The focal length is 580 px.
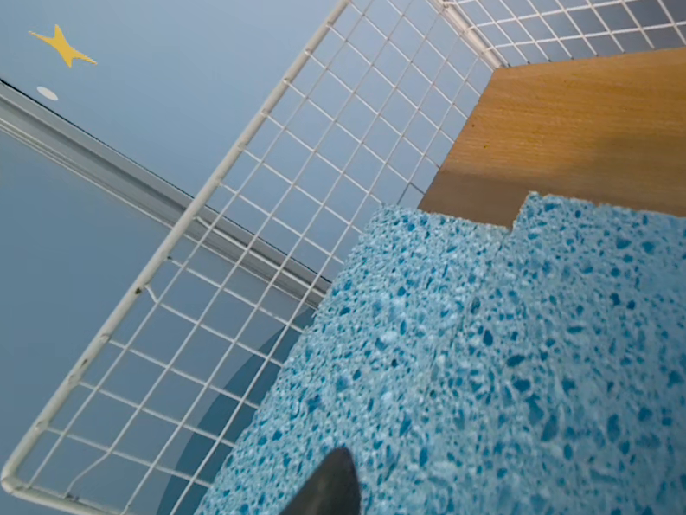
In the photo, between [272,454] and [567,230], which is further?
[272,454]

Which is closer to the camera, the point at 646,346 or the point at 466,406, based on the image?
the point at 646,346

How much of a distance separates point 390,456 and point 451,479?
0.021 m

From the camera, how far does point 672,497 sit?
0.094 meters

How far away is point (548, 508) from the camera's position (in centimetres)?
11.1

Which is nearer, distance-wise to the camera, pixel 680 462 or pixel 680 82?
pixel 680 462

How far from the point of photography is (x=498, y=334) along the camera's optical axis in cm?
14.0

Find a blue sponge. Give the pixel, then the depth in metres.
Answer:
[589, 349], 0.119 metres

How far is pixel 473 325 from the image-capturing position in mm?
148

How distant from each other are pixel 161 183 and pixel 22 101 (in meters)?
0.153

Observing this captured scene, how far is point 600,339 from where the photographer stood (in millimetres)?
118

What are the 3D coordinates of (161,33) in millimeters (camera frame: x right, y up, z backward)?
(-139, 169, -502)

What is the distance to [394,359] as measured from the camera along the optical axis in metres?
0.173

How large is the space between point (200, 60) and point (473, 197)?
0.359 meters

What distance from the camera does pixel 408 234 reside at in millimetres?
197

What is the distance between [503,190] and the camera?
0.687 feet

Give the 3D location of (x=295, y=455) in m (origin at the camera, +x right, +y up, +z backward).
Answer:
(-0.010, -0.050, -0.185)

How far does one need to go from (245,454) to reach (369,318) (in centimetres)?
5.4
